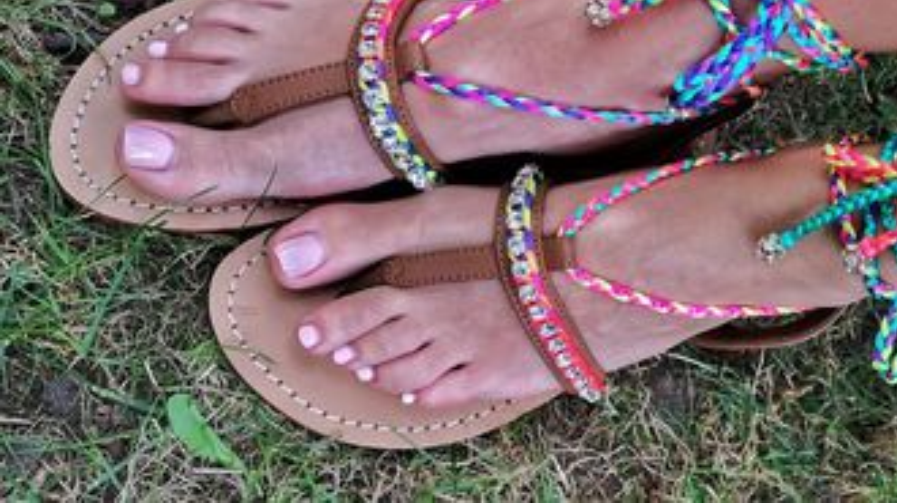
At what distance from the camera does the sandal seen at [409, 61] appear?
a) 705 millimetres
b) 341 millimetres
a
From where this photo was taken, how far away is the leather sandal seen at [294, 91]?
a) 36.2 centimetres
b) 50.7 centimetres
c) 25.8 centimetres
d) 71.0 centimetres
d
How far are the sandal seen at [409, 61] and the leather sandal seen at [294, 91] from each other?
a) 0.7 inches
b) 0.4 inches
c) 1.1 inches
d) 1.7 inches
d
